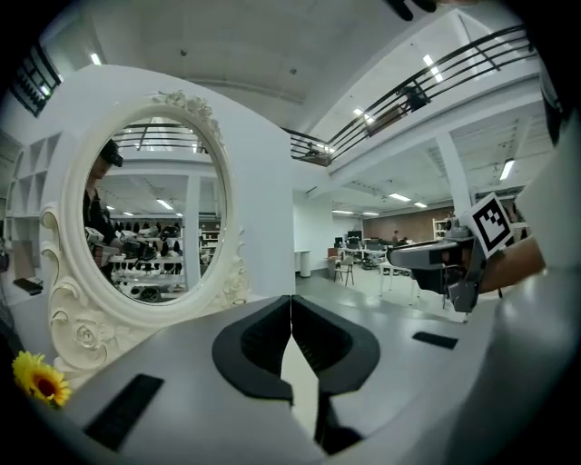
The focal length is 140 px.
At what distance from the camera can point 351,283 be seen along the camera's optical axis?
3.377m

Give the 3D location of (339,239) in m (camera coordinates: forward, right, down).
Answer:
(4.667, 1.777, 0.308)

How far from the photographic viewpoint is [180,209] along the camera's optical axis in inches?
85.79

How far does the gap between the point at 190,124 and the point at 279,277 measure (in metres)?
0.937

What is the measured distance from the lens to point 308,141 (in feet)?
10.596

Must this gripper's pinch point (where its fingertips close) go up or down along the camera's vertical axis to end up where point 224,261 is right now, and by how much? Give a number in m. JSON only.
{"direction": "down", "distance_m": 0.058}

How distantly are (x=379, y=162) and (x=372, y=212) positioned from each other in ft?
10.130

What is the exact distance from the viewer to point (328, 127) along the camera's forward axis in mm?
4035

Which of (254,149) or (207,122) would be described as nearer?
(207,122)

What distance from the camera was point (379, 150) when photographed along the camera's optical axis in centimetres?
194.4

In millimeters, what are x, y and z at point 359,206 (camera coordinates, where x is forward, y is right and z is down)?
(4747, 2582, -894)

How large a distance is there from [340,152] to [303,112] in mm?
2498

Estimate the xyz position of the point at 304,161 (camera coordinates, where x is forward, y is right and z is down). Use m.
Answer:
(2.909, 0.340, -1.577)

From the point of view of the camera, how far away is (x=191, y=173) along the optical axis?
2.146 meters

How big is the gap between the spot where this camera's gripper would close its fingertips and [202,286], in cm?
41.4

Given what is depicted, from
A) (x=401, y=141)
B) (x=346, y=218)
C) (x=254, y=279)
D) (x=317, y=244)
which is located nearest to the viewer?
(x=254, y=279)

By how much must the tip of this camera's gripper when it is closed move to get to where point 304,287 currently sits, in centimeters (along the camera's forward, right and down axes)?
(298.3, 34.6, 129.3)

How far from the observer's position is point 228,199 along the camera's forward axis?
20.23 inches

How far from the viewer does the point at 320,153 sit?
3.222m

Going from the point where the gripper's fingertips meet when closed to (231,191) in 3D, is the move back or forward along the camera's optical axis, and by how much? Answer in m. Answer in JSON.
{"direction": "forward", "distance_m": 0.396}

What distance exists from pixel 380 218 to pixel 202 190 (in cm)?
577.4

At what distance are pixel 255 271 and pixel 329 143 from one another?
366.7 cm

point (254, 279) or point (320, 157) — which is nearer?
point (254, 279)

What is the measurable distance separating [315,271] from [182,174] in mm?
4190

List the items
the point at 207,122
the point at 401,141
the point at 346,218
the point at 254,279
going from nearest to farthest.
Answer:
the point at 207,122 → the point at 254,279 → the point at 401,141 → the point at 346,218

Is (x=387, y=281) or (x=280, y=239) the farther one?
(x=387, y=281)

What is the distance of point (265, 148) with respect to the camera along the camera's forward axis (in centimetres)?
91.4
